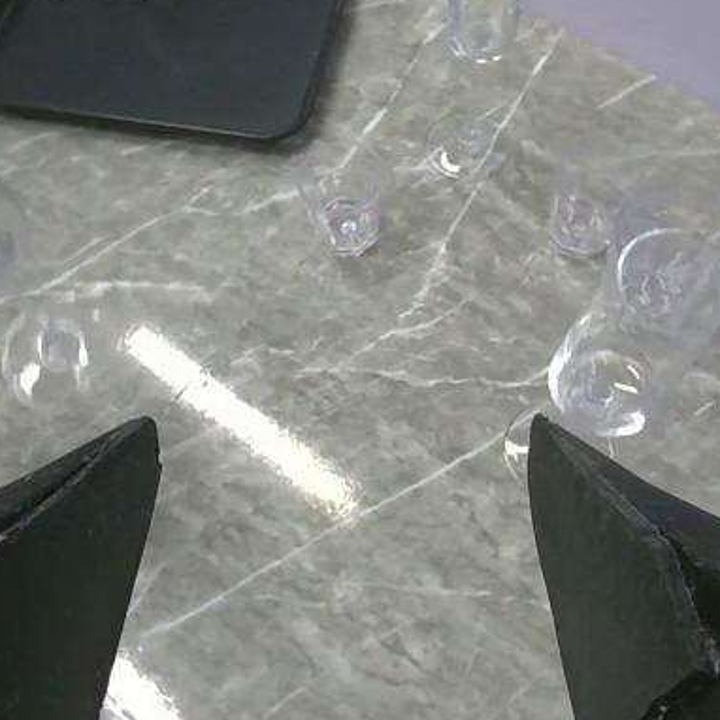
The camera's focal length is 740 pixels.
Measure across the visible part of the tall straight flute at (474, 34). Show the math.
Physical size ~ 4.5 cm
Edge pixels: (449, 31), (514, 40)
Size in pixels = sqrt((514 - 449)**2 + (40 - 31)**2) = 66 px
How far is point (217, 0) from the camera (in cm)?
69.6
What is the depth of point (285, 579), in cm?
48.4
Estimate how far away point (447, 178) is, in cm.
60.4
